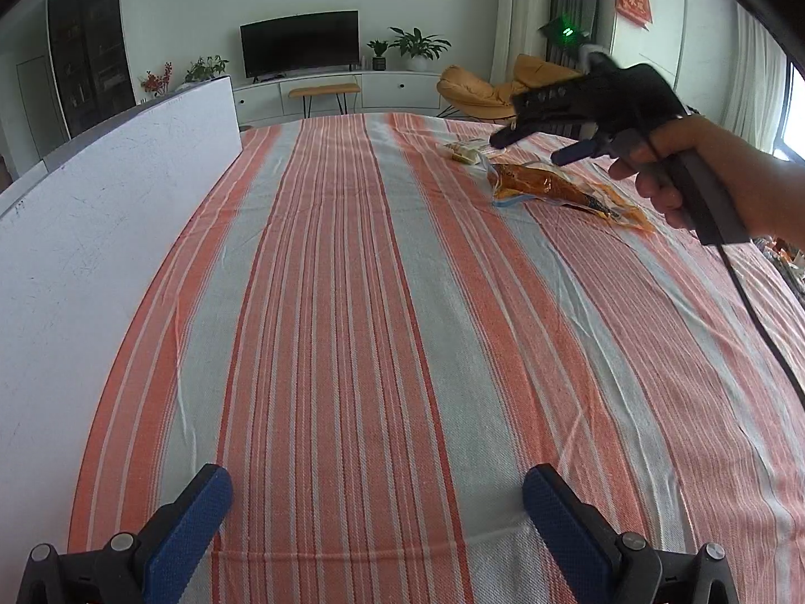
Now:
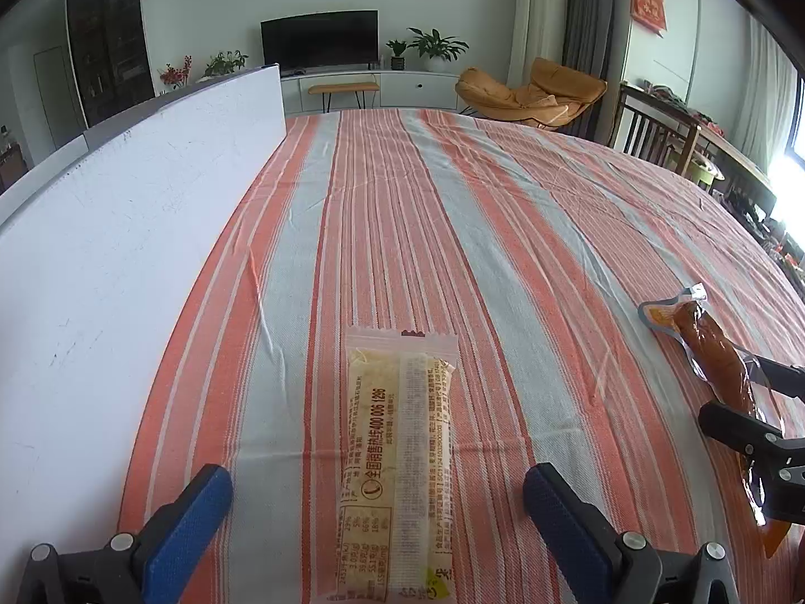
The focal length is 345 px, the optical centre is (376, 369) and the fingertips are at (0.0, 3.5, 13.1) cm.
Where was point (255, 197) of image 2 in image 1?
[194, 231]
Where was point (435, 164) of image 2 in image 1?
[392, 178]
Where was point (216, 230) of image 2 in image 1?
[147, 276]
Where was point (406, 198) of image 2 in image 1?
[353, 223]
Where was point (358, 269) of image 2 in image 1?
[284, 324]
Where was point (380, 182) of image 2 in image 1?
[327, 205]
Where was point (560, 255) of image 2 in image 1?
[530, 286]
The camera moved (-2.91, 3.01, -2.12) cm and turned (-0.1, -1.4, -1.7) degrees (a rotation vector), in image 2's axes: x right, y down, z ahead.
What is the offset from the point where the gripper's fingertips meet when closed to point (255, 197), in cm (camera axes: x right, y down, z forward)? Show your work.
In image 1: (194, 231)
Lens distortion: too large to triangulate
Depth ≈ 23.5 cm
Right of the camera ≈ -9.5 cm
Down from the camera ≈ -13.5 cm
From the fingertips = (right, down, depth) - fingertips = (-9.5, -13.5, 23.5) - (0.0, 3.5, 13.1) = (-9.5, -17.0, 10.4) cm
Between the fingers? no
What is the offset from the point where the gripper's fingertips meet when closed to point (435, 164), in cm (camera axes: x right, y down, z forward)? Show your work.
In image 1: (392, 178)
Lens distortion: too large to triangulate
Depth ≈ 26.9 cm
Right of the camera ≈ 5.3 cm
Down from the camera ≈ -18.5 cm
From the fingertips = (right, down, depth) - fingertips = (5.3, -18.5, 26.9) - (0.0, 3.5, 13.1) = (5.3, -22.0, 13.8) cm
Between the fingers? no
